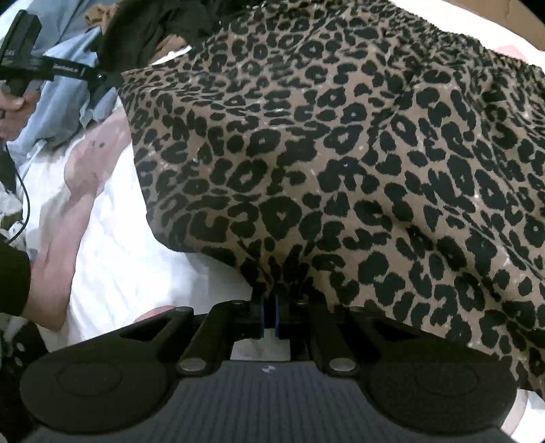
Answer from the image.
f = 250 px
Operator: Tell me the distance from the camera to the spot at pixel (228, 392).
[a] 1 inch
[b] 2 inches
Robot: b
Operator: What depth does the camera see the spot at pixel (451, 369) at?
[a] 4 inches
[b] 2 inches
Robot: b
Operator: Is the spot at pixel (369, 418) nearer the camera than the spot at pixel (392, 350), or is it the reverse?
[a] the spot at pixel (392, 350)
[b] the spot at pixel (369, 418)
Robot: b
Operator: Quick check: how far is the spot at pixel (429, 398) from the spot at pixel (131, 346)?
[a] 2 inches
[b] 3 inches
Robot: b
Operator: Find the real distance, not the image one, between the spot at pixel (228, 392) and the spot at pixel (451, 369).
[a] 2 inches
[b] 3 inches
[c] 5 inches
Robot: a
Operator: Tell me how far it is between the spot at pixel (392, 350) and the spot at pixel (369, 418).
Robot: 1 inch.
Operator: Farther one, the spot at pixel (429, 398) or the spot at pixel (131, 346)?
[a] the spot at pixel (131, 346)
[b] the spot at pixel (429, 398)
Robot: a
